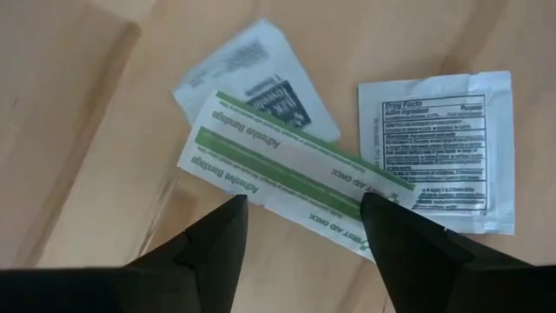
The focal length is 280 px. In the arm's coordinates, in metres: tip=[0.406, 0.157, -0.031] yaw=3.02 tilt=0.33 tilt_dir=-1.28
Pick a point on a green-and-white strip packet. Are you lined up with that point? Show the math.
Green-and-white strip packet: at (287, 178)
Going straight down, the gripper lands at: (311, 202)
Error right in the picture ≈ -0.010 m
Error up in the picture ≈ 0.009 m
Picture right, in the arm's axes = (cos(yaw), sin(yaw)) = (cos(3.02), sin(3.02)) = (-0.993, 0.121)
Picture up, in the arm's axes = (-sin(yaw), cos(yaw)) = (-0.121, -0.993)
Move = error right × picture right + error up × picture up = -0.010 × (-0.993, 0.121) + 0.009 × (-0.121, -0.993) = (0.009, -0.010) m
New position = tip + move = (0.406, 0.157) + (0.009, -0.010) = (0.415, 0.147) m
Distance to move = √(0.009² + (-0.010)²) = 0.013 m
Lined up (within 0.02 m)? 0.013 < 0.02, so yes
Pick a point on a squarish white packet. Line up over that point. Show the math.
Squarish white packet: at (261, 74)
Going straight down, the gripper lands at: (311, 202)
Error right in the picture ≈ -0.021 m
Error up in the picture ≈ 0.051 m
Picture right, in the arm's axes = (cos(yaw), sin(yaw)) = (cos(3.02), sin(3.02)) = (-0.993, 0.121)
Picture up, in the arm's axes = (-sin(yaw), cos(yaw)) = (-0.121, -0.993)
Move = error right × picture right + error up × picture up = -0.021 × (-0.993, 0.121) + 0.051 × (-0.121, -0.993) = (0.015, -0.053) m
New position = tip + move = (0.406, 0.157) + (0.015, -0.053) = (0.421, 0.104) m
Distance to move = √(0.015² + (-0.053)²) = 0.055 m
Already lined up (within 0.02 m)? 0.055 ≥ 0.02, so no
